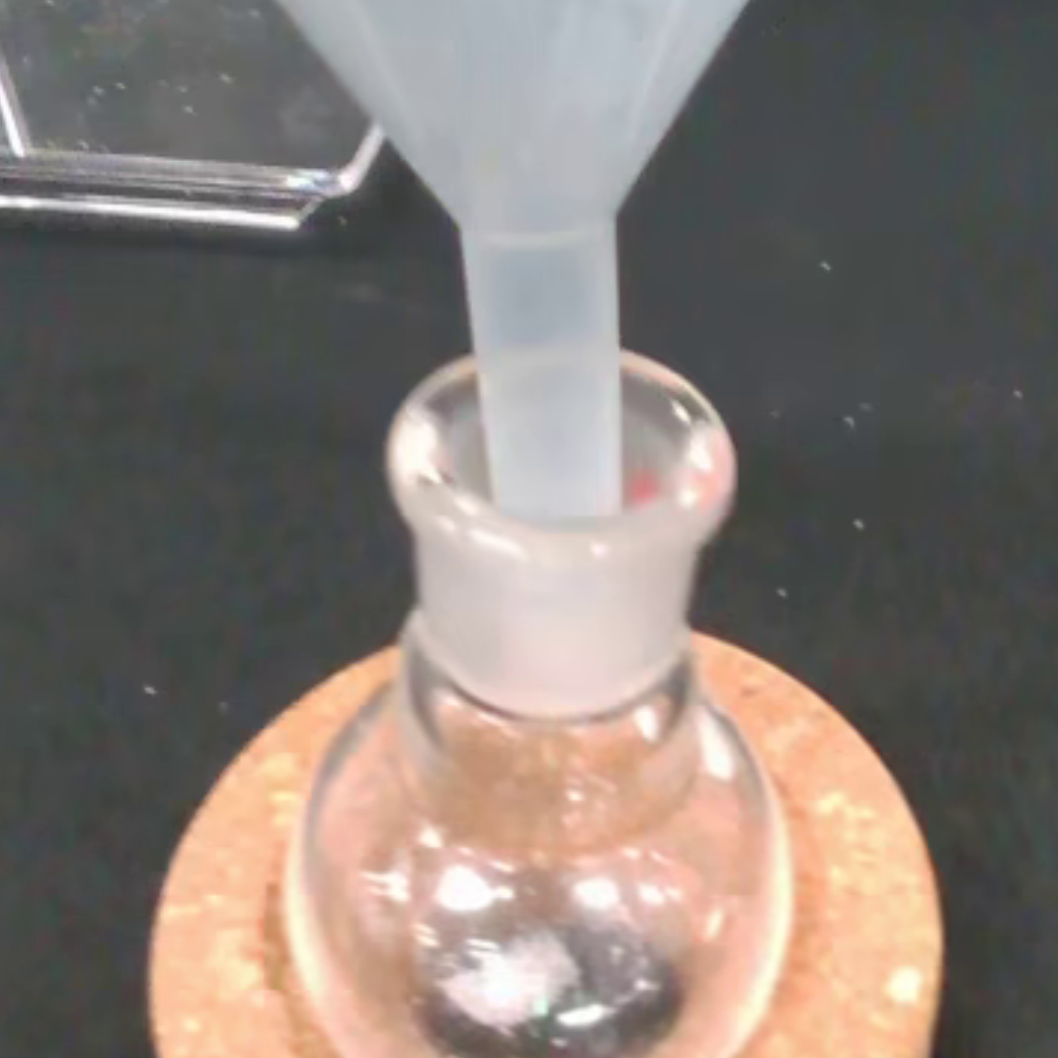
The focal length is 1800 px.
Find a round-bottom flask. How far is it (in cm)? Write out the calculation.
Location: (537, 881)
Opposite edges: (324, 762), (748, 746)
Span in pixels = √((748 - 324)² + (762 - 746)²) = 424 px
True span ≈ 3.9 cm
Distance from the camera = focal length × true span / span in pixels = 1800 × 3.9 / 424 = 16.6 cm
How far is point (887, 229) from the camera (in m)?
0.306
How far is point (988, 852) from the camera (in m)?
0.215
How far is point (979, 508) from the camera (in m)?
0.256
